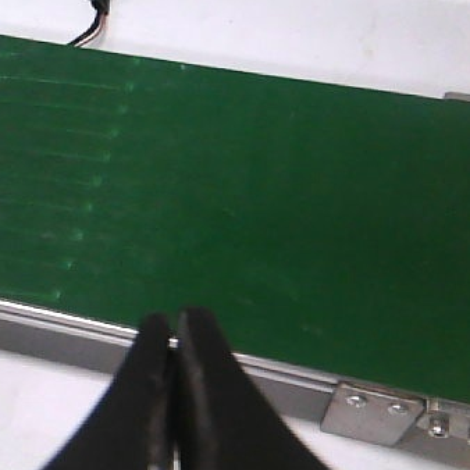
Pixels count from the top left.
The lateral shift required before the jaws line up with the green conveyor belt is 10.1 cm to the right.
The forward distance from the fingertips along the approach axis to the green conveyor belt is 17.0 cm.
